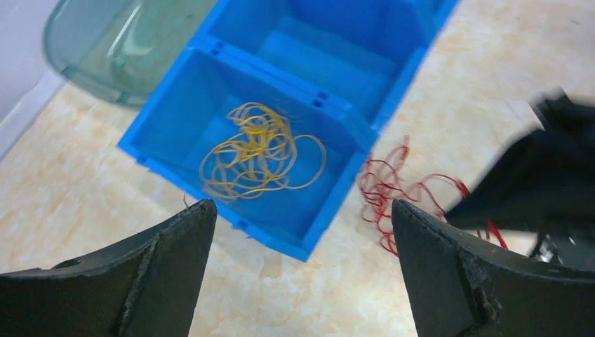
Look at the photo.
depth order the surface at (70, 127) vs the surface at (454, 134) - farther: the surface at (70, 127)
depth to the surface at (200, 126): 16.7 in
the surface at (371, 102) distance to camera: 16.4 in
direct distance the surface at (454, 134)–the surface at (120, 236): 18.8 in
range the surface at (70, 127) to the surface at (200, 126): 9.2 in
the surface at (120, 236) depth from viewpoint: 16.7 in
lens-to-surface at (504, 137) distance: 15.1 in
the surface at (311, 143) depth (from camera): 16.3 in
